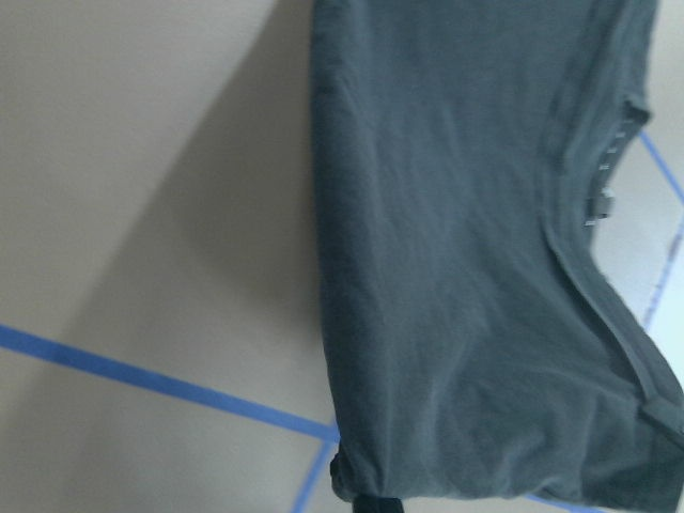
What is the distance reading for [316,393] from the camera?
1.097 ft

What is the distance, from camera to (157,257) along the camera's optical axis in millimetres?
276

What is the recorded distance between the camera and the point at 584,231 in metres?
0.435

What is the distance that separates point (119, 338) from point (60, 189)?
82 millimetres

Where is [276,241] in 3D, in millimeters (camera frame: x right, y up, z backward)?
(-41, 11, -306)

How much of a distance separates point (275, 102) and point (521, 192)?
21.3cm

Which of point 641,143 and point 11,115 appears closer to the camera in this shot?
point 11,115

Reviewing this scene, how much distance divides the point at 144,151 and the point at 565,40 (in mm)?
349

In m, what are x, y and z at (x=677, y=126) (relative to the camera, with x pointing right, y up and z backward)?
(0.387, 0.154, -0.572)

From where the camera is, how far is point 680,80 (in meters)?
0.563

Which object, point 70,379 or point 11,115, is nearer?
point 11,115

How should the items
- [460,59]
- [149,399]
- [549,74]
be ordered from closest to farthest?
[149,399] < [460,59] < [549,74]

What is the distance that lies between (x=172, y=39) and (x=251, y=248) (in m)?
0.122

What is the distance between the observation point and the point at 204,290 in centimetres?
28.8

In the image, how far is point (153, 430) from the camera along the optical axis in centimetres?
27.9

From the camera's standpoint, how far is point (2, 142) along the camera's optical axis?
232 millimetres

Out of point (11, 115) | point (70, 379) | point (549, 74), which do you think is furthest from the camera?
point (549, 74)

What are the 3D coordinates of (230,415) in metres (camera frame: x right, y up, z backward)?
(-0.068, -0.095, -0.303)

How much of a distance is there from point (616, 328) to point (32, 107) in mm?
427

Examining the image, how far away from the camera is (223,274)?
0.293 m

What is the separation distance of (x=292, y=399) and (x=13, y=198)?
194mm

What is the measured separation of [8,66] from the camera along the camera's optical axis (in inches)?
9.01

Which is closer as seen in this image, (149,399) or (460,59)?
(149,399)
